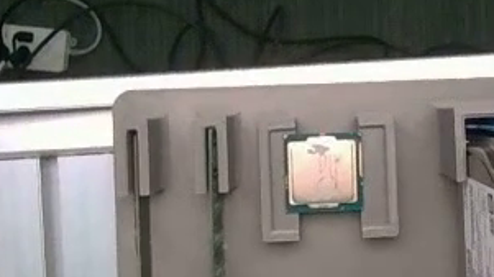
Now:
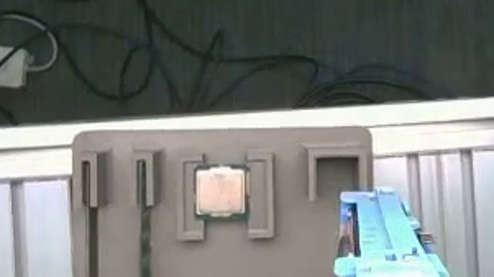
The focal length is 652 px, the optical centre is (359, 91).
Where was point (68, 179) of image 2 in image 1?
[113, 154]
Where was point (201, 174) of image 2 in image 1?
[294, 147]
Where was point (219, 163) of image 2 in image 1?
[318, 131]
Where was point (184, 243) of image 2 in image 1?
[272, 246]
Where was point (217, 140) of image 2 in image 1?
[313, 99]
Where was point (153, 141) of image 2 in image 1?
[224, 103]
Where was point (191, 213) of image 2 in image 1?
[281, 204]
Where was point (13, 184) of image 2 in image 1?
[44, 159]
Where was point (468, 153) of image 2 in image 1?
out of view
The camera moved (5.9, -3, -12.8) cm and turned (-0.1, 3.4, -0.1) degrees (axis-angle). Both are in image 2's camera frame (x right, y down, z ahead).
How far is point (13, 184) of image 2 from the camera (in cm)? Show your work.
Match in image 1: (44, 159)
Lens distortion: small
With the camera's turn undone = (44, 159) rotated by (0.1, -3.4, 0.1) degrees = (-5, 159)
Disparity in y = 159 - 184 = -25 px
Pixels from centre = 159 - 91 = 68 px
Depth = (focal length × move down - pixels from centre × move ahead) / disparity = (652 × (-3) - 68 × (-12.8)) / (-25) = (-1956 - (-870.4)) / (-25) = -1085.6 / (-25) = 43.4 cm
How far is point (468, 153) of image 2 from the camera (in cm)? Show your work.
Match in image 1: out of view, so can't triangulate
Depth ≈ 47.7 cm
